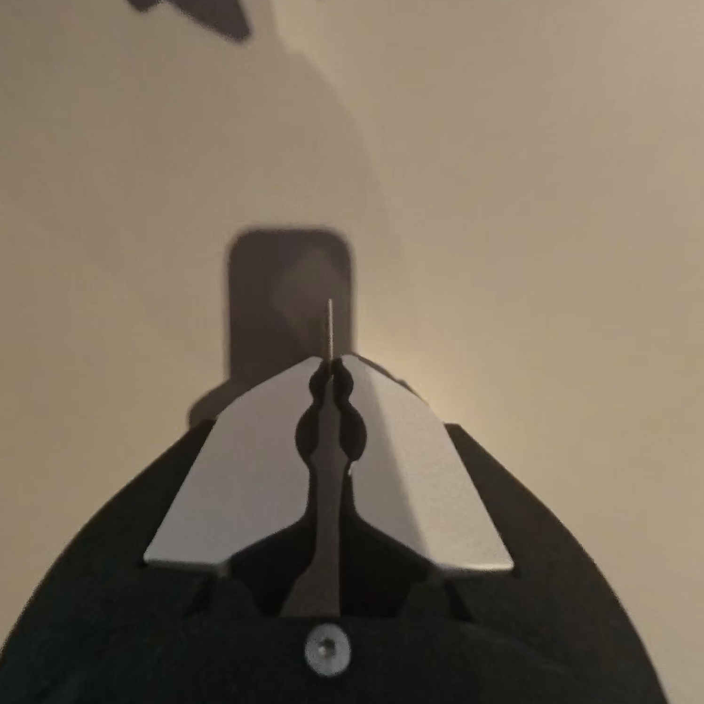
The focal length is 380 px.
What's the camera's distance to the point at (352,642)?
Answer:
I'd estimate 4.6cm.
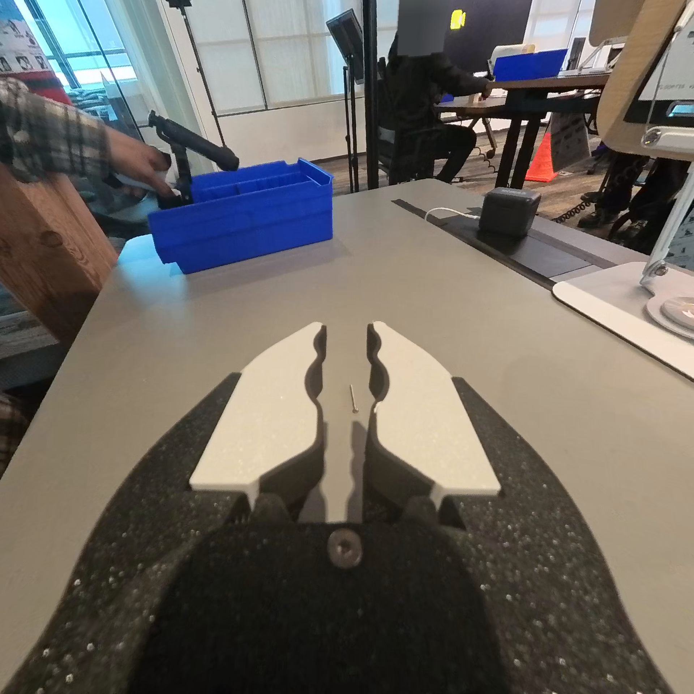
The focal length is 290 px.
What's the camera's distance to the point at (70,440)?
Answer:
I'd estimate 25.9cm.
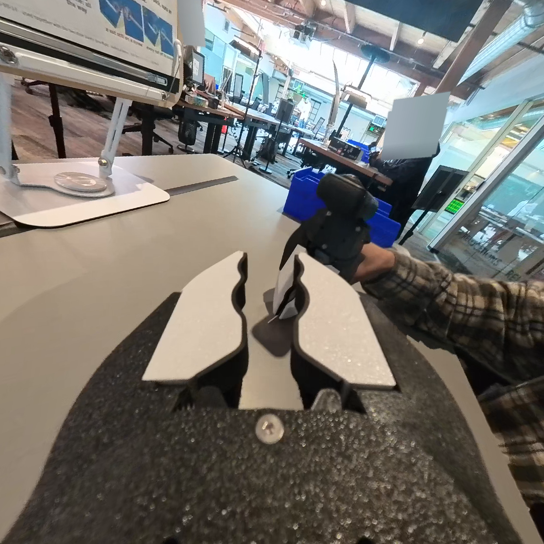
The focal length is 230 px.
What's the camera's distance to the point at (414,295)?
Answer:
I'd estimate 33.4cm.
